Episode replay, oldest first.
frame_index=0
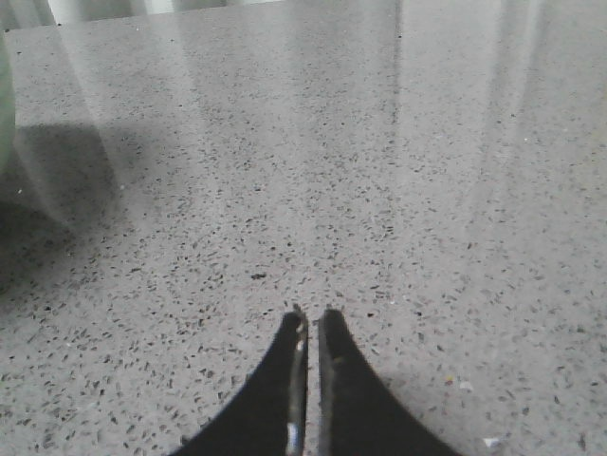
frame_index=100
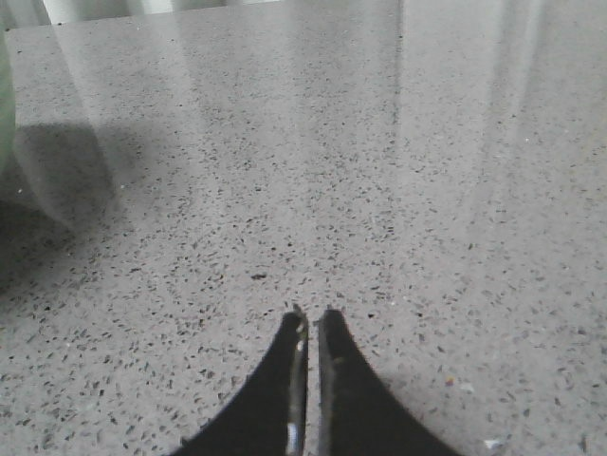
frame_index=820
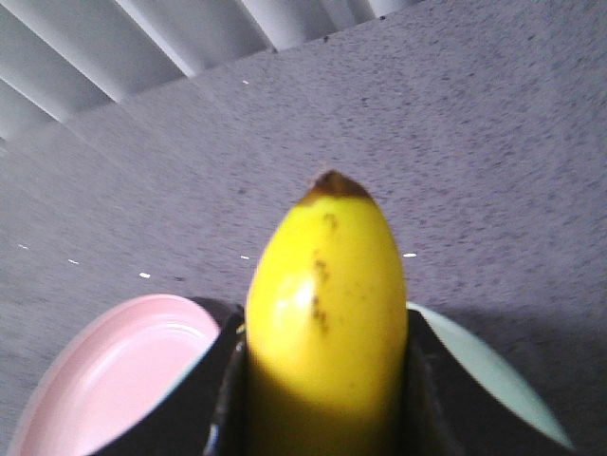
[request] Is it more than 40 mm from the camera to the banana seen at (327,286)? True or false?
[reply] true
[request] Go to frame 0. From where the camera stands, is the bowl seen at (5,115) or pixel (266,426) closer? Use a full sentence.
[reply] Looking at the bowl seen at (5,115) and pixel (266,426), what sits nearer the lens is pixel (266,426).
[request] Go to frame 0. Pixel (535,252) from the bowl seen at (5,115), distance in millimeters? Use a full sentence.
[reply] The Euclidean distance from pixel (535,252) to the bowl seen at (5,115) measures 240 mm.
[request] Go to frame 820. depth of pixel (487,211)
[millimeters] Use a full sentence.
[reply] Pixel (487,211) is at a depth of 301 mm.
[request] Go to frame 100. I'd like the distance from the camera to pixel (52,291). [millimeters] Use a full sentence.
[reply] Pixel (52,291) sits 195 mm from the camera.
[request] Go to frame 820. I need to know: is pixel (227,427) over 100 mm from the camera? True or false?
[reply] false
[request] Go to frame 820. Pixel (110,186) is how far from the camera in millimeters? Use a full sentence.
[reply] The camera is separated from pixel (110,186) by 563 mm.
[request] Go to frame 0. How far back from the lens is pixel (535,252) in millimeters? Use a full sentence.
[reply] The scene depth at pixel (535,252) is 191 mm.
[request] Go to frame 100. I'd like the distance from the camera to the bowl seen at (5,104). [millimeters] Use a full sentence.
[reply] The bowl seen at (5,104) appears at a camera distance of 213 mm.
